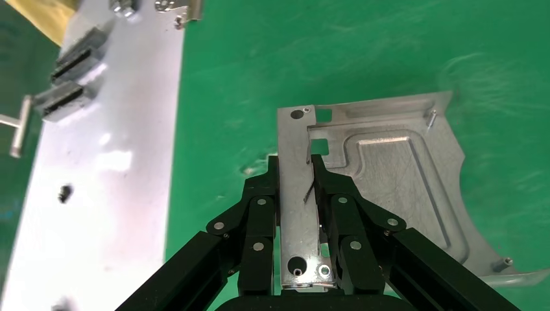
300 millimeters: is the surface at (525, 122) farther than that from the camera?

no

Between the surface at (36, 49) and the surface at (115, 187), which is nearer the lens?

the surface at (115, 187)

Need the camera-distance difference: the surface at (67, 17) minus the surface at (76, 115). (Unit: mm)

134 millimeters

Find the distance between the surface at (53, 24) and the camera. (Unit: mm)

699 millimeters

